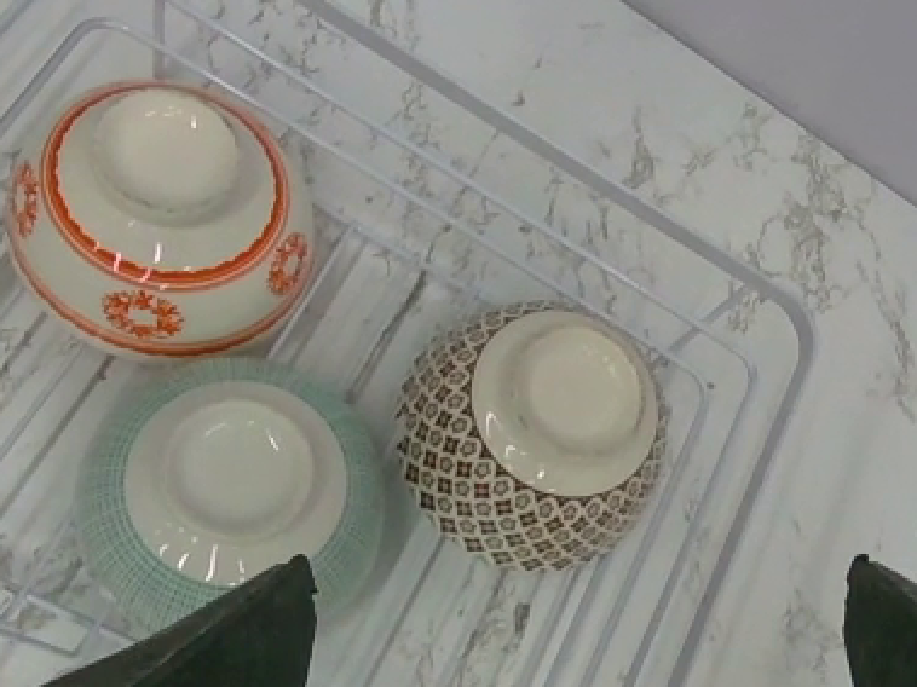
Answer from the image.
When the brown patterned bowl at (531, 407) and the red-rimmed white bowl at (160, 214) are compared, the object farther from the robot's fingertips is the red-rimmed white bowl.
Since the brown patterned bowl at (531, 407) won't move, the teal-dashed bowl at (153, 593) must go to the right in the image to meet it.
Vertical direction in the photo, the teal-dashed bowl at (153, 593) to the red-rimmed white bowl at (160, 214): up.
